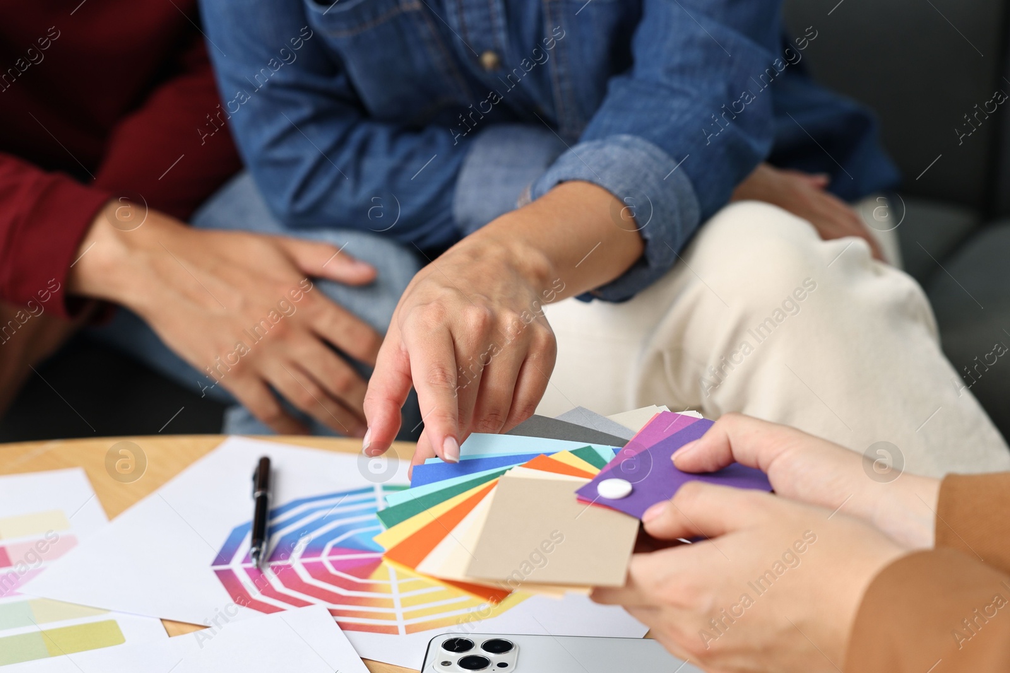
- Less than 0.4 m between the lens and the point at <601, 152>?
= No.
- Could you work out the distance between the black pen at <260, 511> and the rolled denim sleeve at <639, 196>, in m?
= 0.331
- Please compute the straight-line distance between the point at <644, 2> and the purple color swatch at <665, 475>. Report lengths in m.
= 0.454
